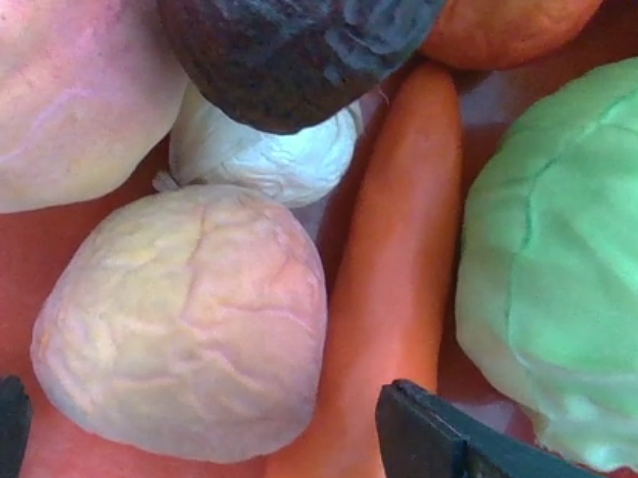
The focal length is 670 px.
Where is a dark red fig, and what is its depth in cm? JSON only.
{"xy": [297, 23], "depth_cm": 10.0}
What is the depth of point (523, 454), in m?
0.10
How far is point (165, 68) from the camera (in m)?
0.13
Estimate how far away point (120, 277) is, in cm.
13.0
